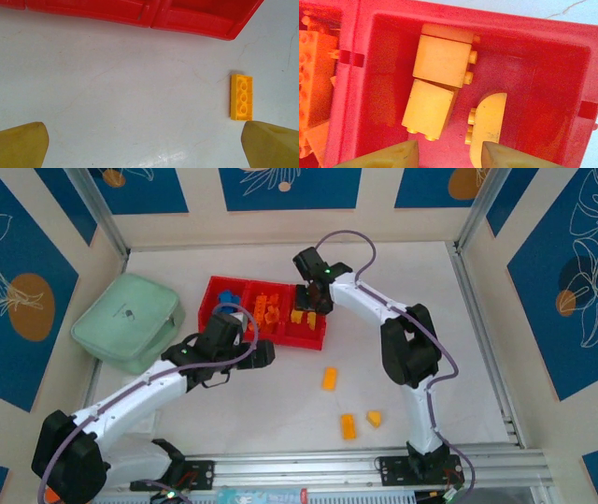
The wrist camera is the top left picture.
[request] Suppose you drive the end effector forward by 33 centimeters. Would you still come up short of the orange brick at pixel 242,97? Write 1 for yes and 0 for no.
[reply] 0
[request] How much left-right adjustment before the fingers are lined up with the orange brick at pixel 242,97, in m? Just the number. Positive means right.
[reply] +0.144
